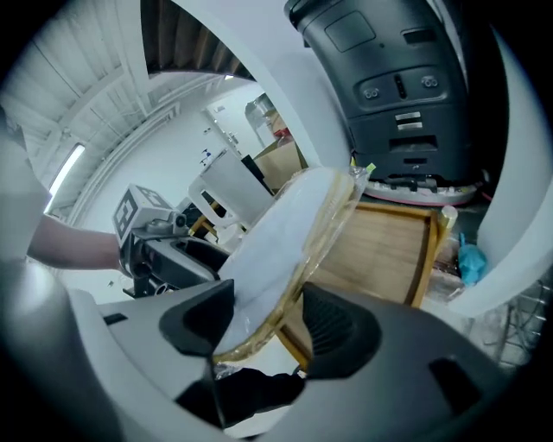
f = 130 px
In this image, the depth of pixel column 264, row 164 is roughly 93 cm.
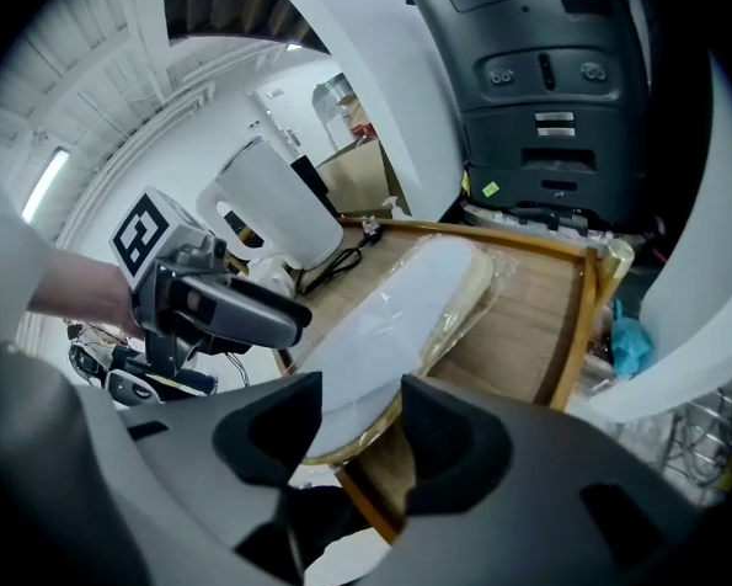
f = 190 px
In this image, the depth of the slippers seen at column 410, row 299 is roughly 17 cm.
